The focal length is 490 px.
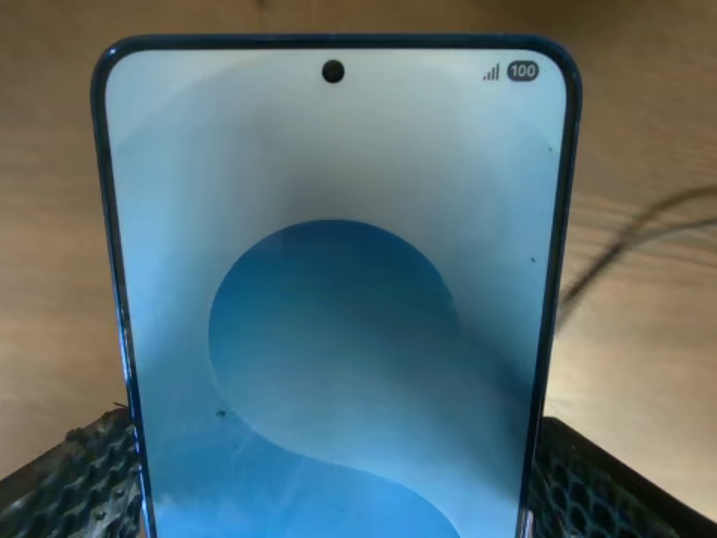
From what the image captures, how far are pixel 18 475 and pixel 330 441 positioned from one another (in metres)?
0.049

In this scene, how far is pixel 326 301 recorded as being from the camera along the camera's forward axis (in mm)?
83

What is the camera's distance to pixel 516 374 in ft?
0.282

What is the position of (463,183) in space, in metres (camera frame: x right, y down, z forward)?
(0.016, -0.013, 0.077)

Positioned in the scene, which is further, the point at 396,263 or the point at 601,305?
the point at 601,305

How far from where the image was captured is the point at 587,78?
0.827 feet

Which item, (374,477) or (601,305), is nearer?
(374,477)

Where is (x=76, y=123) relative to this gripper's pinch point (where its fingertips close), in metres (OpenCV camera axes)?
(-0.115, -0.095, 0.104)

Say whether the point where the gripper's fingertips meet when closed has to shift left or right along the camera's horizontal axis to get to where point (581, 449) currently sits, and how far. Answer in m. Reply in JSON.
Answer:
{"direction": "right", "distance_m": 0.039}

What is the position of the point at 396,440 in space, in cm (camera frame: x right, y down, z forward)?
(0.7, 3.2, 9.0)

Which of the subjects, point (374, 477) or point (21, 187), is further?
point (21, 187)

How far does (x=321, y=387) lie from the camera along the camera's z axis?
0.088 meters

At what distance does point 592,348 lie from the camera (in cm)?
32.5

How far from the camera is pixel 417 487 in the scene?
92mm

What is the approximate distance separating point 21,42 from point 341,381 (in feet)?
0.638

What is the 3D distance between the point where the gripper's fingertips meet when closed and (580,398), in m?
0.296

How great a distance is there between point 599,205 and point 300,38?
0.257 metres

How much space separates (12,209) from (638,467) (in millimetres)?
453

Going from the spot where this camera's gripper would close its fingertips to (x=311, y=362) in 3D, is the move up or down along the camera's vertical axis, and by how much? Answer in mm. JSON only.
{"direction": "up", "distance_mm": 17}

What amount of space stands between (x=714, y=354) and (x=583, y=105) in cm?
23.0

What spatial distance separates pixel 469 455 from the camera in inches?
3.55

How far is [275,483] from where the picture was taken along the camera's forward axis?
9.2 cm

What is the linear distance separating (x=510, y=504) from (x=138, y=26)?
211 millimetres

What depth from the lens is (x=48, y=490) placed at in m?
0.065

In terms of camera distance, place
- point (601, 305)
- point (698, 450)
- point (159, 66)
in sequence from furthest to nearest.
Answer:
point (698, 450) > point (601, 305) > point (159, 66)

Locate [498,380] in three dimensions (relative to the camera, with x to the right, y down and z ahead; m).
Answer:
(0.025, 0.020, 0.086)

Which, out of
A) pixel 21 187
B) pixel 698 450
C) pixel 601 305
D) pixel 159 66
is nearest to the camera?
pixel 159 66
